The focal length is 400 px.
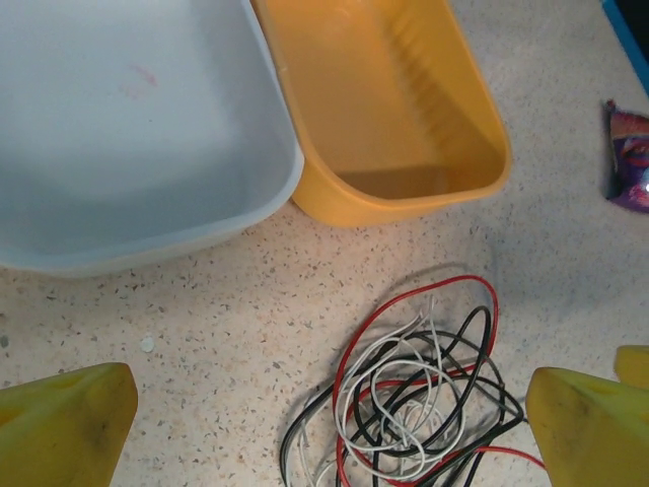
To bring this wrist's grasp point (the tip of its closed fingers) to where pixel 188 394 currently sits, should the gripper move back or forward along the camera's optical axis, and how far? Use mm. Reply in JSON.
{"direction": "forward", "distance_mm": 118}

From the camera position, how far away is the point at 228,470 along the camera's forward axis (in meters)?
0.206

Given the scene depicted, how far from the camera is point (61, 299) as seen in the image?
0.203 metres

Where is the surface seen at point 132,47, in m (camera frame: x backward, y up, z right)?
(-0.260, 0.130, -0.128)

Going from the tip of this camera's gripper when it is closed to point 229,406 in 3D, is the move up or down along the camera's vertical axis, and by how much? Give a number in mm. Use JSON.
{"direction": "down", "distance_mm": 56}

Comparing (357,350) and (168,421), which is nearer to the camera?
(168,421)

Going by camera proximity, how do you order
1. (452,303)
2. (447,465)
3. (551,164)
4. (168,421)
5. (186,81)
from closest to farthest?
(168,421) → (447,465) → (186,81) → (452,303) → (551,164)

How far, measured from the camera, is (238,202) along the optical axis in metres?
0.251

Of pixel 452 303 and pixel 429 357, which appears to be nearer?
pixel 429 357

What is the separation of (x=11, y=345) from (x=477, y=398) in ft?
0.921

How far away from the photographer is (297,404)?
231mm

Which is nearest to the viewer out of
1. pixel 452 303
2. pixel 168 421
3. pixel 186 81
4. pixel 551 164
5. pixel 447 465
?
pixel 168 421

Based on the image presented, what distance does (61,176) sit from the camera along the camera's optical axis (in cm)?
21.9

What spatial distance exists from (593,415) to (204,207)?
0.218m

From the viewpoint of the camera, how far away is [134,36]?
26.3 cm

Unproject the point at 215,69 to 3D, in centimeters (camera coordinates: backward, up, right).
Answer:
(-27.2, 12.0, -7.5)

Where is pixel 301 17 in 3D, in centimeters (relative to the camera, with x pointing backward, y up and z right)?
(-32.6, 18.7, -1.9)

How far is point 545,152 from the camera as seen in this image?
0.401 m

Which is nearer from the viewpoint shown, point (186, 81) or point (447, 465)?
point (447, 465)

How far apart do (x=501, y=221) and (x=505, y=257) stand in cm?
3.3

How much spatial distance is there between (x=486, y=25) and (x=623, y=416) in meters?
0.476

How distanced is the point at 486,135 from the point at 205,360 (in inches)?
9.65

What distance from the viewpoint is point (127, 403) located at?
92mm

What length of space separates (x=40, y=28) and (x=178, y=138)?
0.105 metres

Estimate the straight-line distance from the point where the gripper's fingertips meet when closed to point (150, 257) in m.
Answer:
0.128

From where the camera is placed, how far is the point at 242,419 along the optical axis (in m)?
0.217

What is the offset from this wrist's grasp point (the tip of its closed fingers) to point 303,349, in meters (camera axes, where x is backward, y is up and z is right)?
(-0.150, -0.031, -0.014)
